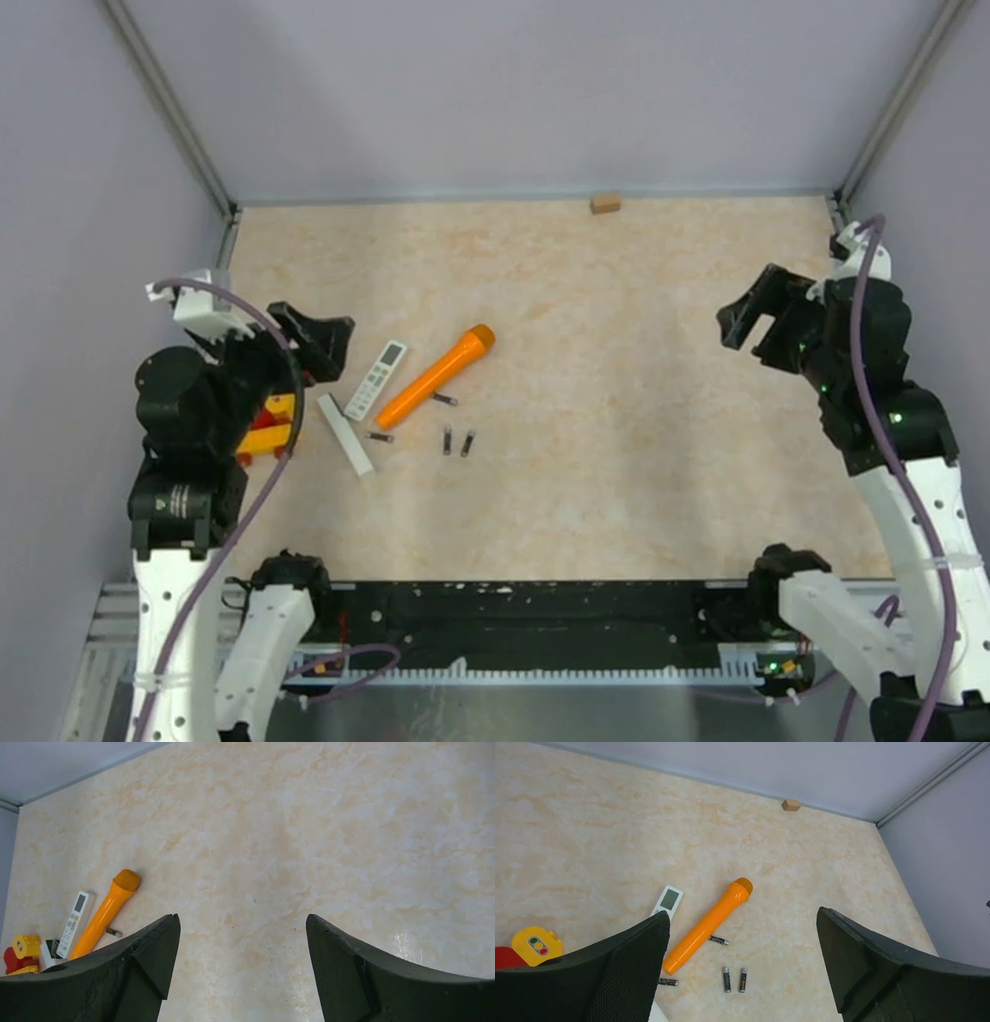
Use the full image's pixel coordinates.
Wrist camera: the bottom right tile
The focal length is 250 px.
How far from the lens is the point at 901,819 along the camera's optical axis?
3.082ft

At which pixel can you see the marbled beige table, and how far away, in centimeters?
(822, 858), 72.8 centimeters

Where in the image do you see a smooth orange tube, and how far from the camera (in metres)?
[706,925], 0.448 metres

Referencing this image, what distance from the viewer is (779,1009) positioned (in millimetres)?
466

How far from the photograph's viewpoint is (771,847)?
2.164 ft

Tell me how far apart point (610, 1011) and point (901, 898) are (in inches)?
35.84

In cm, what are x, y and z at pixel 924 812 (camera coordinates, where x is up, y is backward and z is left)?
(24.3, -87.0, -61.9)

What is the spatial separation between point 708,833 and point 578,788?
10.79 inches

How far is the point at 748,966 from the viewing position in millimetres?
481

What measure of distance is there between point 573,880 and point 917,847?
39.95 inches

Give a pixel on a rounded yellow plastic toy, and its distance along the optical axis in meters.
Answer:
(535, 944), 0.332 meters

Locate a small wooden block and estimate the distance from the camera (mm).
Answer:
[790,805], 749 mm

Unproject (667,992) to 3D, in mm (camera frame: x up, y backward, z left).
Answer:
(-176, -402, 127)

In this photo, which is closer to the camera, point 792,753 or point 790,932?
point 790,932

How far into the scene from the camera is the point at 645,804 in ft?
1.820

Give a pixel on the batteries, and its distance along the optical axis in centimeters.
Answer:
(727, 979), 44.5 centimeters

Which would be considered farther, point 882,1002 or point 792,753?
point 792,753

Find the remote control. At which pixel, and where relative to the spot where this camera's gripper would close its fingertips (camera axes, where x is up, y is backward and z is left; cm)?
[669,900], offset (-1.5, -30.4, 14.0)

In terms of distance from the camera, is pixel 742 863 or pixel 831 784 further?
pixel 831 784

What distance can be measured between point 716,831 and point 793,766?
0.305 meters

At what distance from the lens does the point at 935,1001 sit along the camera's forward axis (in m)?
0.061

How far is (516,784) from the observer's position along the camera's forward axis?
0.453 metres

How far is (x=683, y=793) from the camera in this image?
619 mm
